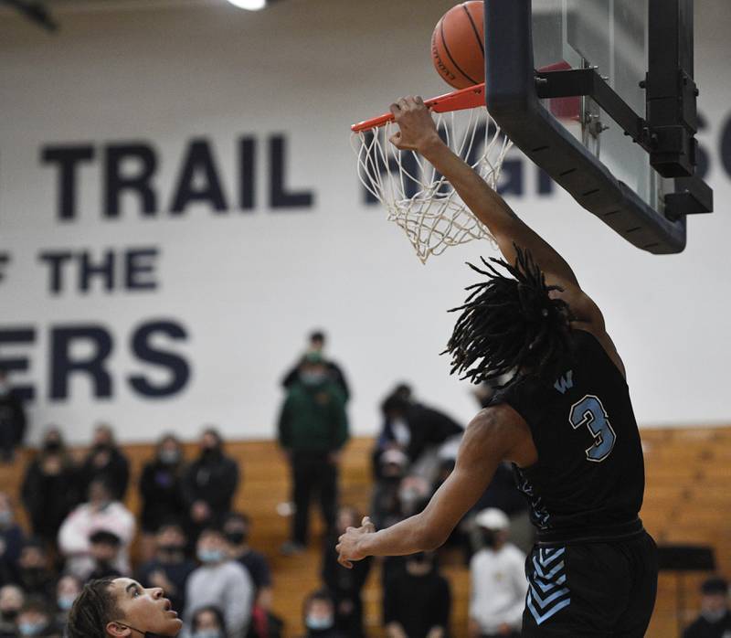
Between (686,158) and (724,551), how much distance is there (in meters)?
9.69

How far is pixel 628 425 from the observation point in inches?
163

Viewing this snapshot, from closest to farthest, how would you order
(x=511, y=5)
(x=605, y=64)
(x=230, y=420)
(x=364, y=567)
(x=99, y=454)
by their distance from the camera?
(x=511, y=5) → (x=605, y=64) → (x=364, y=567) → (x=99, y=454) → (x=230, y=420)

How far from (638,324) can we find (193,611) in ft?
25.4

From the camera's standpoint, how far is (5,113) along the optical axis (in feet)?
64.0

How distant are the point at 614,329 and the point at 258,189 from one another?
16.7ft

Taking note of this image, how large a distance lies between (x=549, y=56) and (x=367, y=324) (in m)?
13.8

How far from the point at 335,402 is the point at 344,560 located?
1028 cm

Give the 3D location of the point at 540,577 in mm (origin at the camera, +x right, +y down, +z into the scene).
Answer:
(517, 762, 4105)

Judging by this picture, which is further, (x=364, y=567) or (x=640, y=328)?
(x=640, y=328)

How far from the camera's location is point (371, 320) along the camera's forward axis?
1800 centimetres

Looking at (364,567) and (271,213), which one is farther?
(271,213)

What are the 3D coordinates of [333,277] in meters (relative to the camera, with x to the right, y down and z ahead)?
(-0.41, -0.55, 18.25)

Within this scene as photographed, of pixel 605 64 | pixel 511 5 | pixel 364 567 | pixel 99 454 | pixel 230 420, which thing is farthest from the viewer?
pixel 230 420

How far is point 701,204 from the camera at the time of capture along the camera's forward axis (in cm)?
529

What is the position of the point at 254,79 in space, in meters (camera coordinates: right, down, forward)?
(-1.50, -3.24, 18.84)

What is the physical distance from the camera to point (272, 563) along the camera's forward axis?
1501cm

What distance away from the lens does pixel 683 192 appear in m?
5.26

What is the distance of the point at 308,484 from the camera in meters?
14.4

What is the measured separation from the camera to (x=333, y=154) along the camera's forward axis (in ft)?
60.7

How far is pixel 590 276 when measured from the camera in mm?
17188

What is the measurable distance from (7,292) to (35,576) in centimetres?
651

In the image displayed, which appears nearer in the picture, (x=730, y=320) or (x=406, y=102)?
(x=406, y=102)
